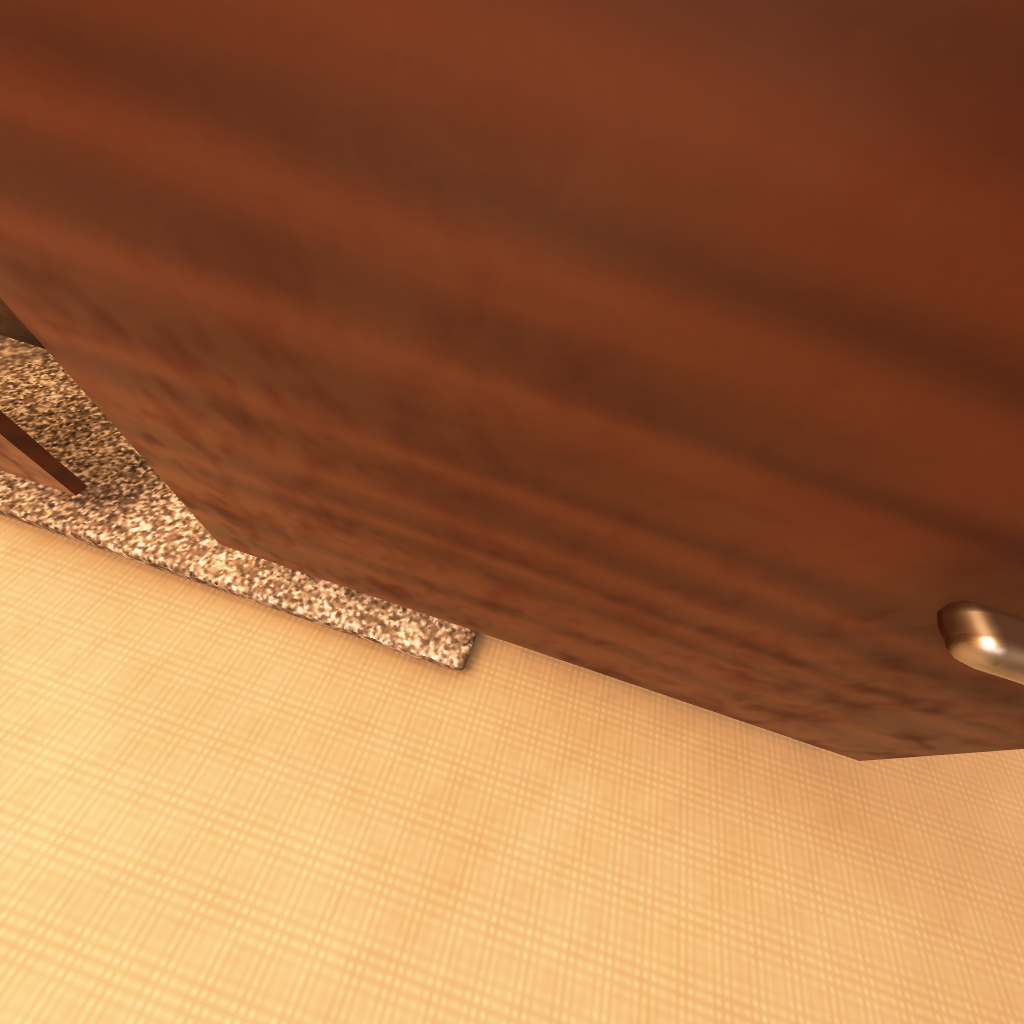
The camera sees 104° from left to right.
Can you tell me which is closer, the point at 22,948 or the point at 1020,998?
the point at 22,948

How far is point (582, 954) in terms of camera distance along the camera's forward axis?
0.37 meters

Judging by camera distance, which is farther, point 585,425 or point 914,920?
point 914,920

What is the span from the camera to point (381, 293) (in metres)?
0.16

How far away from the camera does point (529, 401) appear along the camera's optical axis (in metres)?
0.18

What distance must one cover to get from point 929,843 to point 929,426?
2.095ft

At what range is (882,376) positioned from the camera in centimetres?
13.0

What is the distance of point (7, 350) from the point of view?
0.65 metres

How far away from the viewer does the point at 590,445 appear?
186 mm

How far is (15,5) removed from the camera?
11.7 cm

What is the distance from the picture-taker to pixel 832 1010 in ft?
1.22

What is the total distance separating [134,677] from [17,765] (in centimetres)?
10.4

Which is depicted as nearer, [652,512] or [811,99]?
[811,99]

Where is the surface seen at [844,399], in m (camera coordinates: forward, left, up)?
(0.139, -0.118, 0.040)

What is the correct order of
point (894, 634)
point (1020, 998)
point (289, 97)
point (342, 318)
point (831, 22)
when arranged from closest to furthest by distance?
point (831, 22), point (289, 97), point (342, 318), point (894, 634), point (1020, 998)

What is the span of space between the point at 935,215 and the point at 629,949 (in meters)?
0.57

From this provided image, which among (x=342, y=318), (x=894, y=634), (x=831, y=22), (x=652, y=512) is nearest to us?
(x=831, y=22)

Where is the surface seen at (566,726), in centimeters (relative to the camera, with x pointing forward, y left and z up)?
(47.9, -6.7, -26.2)

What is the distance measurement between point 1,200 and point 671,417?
1.004ft

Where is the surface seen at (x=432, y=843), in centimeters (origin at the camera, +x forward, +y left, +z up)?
(39.8, 8.1, -33.7)

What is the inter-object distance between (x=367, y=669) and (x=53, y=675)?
13.06 inches

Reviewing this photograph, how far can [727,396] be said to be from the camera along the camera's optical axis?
0.15 metres

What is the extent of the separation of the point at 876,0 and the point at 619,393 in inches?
4.04
